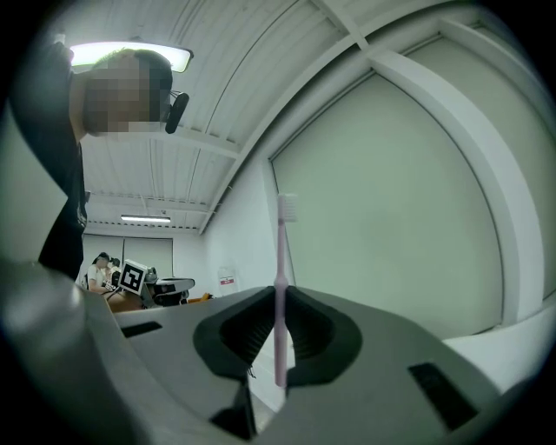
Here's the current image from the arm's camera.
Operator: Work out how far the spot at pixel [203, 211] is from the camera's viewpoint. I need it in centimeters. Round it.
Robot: Maybe 297 centimeters.
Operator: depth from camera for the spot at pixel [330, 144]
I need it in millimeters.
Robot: Its depth is about 1025 millimeters.
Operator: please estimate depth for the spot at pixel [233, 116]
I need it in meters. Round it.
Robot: 1.29 meters or so.
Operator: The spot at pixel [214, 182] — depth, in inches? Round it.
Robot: I'd say 93 inches.
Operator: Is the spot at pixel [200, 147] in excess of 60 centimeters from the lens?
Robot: Yes
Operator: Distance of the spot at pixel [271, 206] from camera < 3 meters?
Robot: Yes
